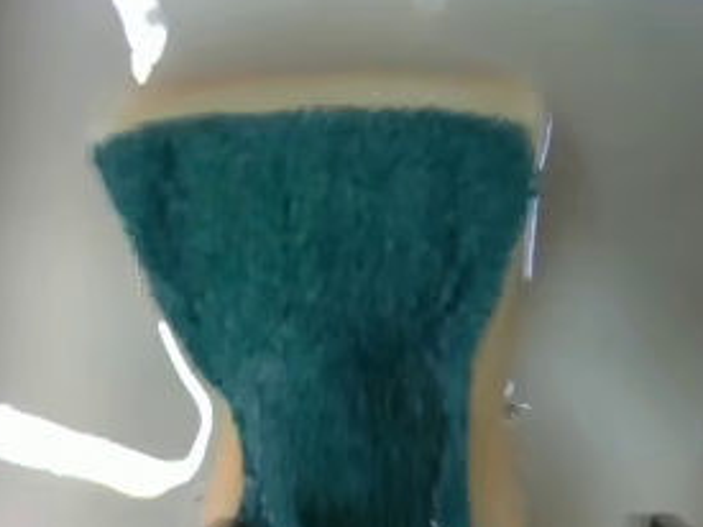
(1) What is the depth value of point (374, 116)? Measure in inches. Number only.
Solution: 3.7
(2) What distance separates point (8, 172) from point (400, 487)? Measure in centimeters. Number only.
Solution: 7.0
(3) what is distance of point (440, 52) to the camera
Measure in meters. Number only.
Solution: 0.113
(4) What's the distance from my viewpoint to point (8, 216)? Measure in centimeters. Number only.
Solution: 12.4
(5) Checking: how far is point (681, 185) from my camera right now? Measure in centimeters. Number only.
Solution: 11.5
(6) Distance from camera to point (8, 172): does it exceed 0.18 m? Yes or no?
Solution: no
